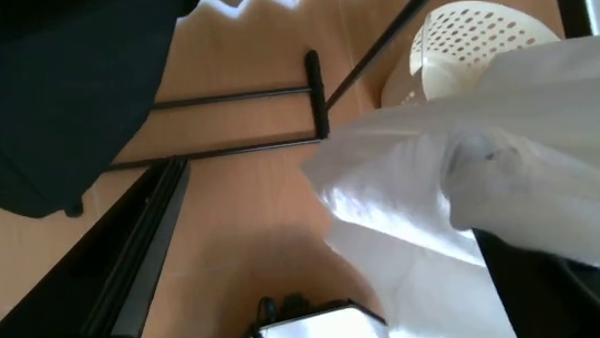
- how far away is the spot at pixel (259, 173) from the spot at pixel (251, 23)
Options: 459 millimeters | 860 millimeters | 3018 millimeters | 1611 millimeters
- 459 millimeters
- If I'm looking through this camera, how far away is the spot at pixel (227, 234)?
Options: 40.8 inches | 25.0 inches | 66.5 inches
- 40.8 inches
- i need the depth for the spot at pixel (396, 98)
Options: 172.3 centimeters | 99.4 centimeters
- 99.4 centimeters
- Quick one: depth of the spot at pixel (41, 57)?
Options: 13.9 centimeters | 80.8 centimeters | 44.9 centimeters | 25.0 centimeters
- 25.0 centimeters
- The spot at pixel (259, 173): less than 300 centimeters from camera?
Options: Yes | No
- Yes
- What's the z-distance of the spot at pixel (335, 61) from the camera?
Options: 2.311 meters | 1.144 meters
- 1.144 meters
